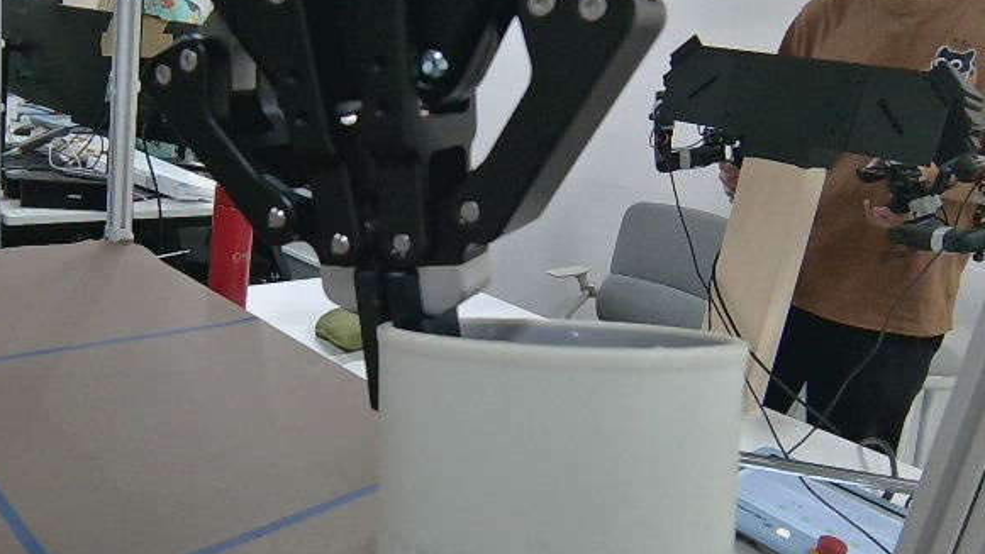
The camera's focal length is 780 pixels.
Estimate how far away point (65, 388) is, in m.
0.783
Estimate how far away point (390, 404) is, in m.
0.185
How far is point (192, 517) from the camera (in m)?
0.612
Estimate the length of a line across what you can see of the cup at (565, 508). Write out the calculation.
Physical span ≈ 8.3 cm
Edges: (380, 503), (733, 513)
Span in pixels = sqrt((733 - 380)^2 + (513 - 503)^2) = 353 px
